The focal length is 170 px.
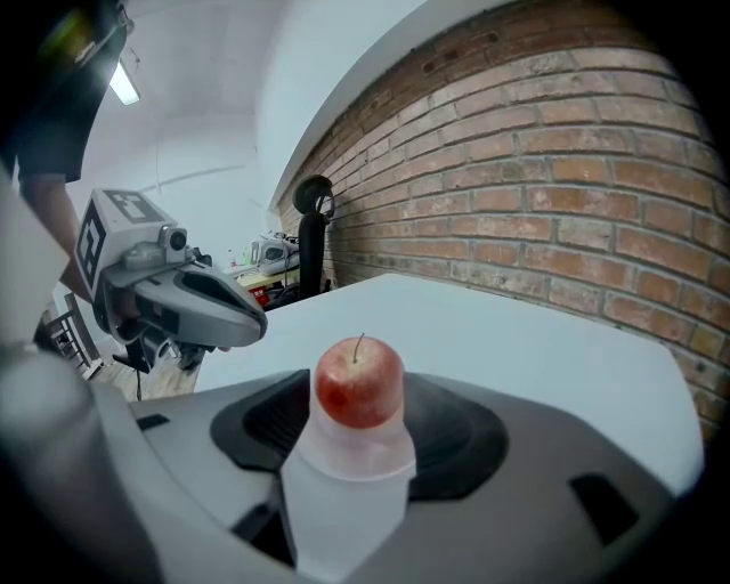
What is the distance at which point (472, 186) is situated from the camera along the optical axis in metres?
0.326

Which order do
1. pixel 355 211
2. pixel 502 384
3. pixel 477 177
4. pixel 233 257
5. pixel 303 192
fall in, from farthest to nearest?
pixel 233 257 > pixel 355 211 > pixel 303 192 > pixel 477 177 > pixel 502 384

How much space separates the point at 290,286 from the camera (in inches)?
32.57

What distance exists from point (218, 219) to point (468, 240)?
2.607 m

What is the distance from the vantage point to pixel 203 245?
5.551 ft

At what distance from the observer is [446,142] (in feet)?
1.076

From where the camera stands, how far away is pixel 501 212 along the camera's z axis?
0.296 meters

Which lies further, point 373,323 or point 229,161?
point 229,161

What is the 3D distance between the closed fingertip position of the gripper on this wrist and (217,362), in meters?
0.308

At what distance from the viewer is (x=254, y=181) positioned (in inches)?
73.31

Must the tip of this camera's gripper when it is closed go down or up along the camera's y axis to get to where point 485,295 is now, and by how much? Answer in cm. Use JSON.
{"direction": "up", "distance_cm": 4.0}

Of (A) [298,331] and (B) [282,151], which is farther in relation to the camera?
(B) [282,151]

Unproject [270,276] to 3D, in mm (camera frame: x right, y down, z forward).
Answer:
(-588, -90, 1044)

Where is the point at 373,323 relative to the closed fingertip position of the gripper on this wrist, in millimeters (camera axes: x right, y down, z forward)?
(31, 12, 231)

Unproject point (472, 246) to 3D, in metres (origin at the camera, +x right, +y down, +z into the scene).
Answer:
(0.276, -0.108, 0.377)

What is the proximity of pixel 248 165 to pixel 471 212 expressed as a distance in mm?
2704

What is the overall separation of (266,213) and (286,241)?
1.390 m

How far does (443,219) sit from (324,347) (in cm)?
42.7

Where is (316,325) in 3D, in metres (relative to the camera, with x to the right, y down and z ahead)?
(-0.094, 0.073, 0.349)

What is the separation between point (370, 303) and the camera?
42.1cm

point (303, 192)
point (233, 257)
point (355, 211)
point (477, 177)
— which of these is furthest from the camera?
point (233, 257)

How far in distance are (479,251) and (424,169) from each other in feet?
0.886

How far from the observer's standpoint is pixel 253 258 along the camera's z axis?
105.3cm

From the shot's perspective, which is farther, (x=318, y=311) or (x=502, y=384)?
(x=318, y=311)

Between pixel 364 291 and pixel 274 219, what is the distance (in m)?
2.196

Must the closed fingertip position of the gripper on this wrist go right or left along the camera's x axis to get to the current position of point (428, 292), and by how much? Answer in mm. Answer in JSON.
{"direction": "right", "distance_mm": 185}

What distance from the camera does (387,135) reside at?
45.6 cm
